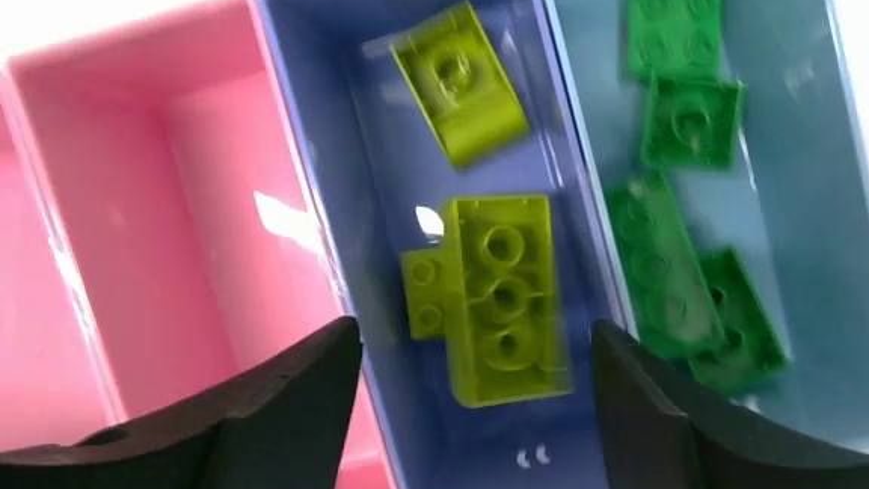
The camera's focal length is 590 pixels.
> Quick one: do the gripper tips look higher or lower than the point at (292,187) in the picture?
lower
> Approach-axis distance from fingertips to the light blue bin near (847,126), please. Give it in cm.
4.9 cm
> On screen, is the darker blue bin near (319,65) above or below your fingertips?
above
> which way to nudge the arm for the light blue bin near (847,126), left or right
right
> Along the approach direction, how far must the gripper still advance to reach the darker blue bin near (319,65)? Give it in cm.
8.6 cm
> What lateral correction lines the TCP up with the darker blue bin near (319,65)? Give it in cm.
5.1 cm to the left
